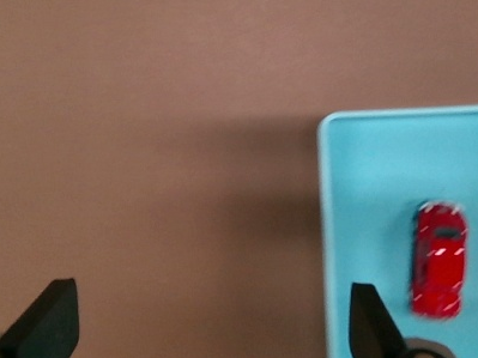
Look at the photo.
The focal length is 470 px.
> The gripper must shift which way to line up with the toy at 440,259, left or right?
Hmm, right.
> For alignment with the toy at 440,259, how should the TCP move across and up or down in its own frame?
The gripper should go 18.1 cm right and 8.5 cm down.
